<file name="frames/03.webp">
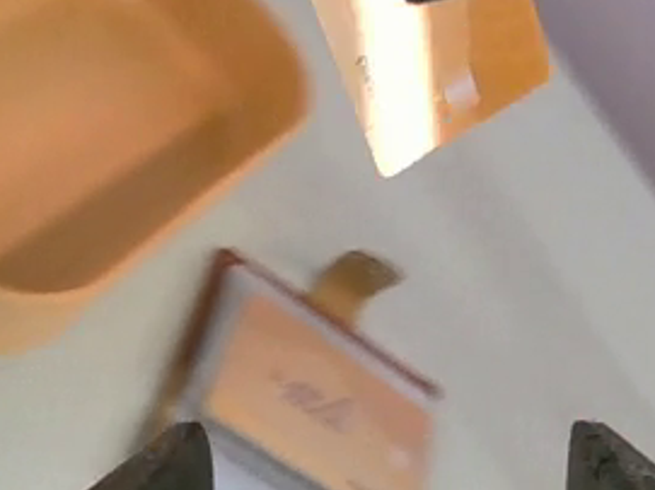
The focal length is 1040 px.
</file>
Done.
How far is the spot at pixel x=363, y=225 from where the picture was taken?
44.2cm from the camera.
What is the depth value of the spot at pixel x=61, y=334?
The camera is 31.7cm from the spot at pixel x=61, y=334.
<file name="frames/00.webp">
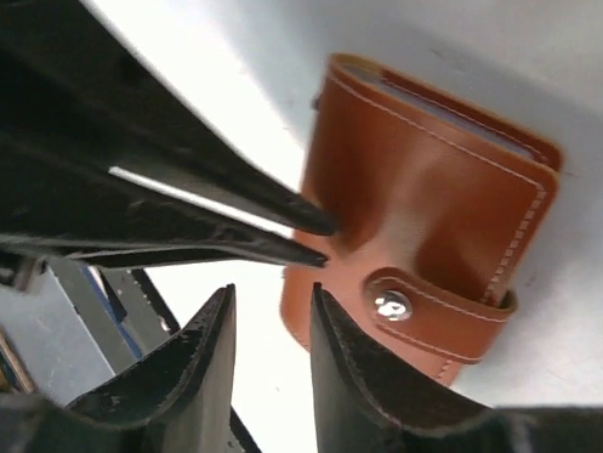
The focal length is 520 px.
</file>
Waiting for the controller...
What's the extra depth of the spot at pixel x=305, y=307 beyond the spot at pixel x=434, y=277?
by 4.2cm
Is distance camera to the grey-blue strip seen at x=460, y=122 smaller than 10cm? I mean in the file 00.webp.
No.
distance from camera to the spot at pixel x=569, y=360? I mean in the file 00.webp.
15.5cm from the camera.
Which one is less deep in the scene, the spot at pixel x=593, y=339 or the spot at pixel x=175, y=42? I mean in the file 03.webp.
The spot at pixel x=175, y=42 is closer to the camera.
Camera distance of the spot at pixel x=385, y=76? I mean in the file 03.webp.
The camera is 24.0cm from the spot at pixel x=385, y=76.
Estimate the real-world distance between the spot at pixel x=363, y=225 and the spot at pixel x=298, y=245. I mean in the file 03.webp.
The distance is about 4.4cm.
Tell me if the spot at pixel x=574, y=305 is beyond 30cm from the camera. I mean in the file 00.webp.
No.
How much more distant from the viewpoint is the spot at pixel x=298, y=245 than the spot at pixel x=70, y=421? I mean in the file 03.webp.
10.5cm, approximately.
